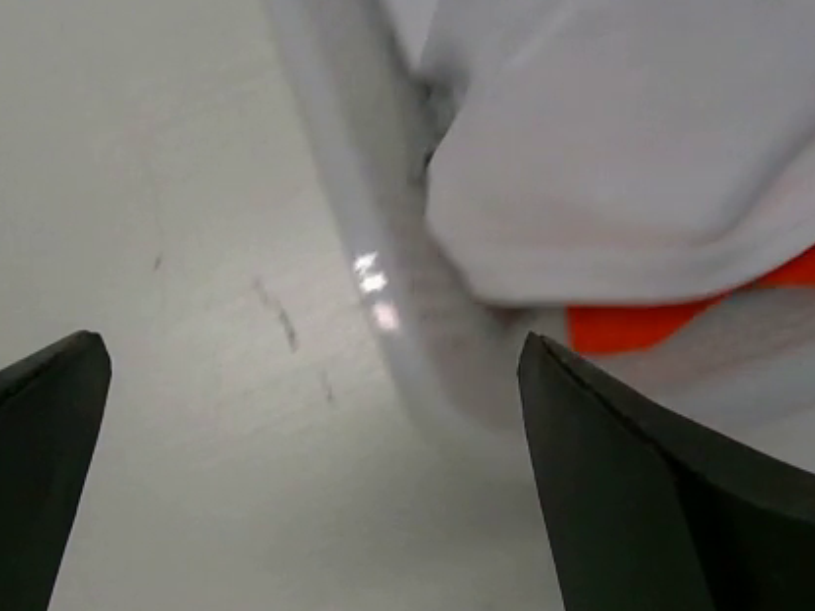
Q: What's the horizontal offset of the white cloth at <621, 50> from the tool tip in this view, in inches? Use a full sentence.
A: Lining my fingers up with the white cloth at <621, 50> takes a sideways move of 3.5 in right.
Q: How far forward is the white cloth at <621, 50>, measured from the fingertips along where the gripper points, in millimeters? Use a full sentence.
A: Measured along the approach axis, the fingertips are short of the white cloth at <621, 50> by 113 mm.
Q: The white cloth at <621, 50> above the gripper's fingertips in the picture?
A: Yes.
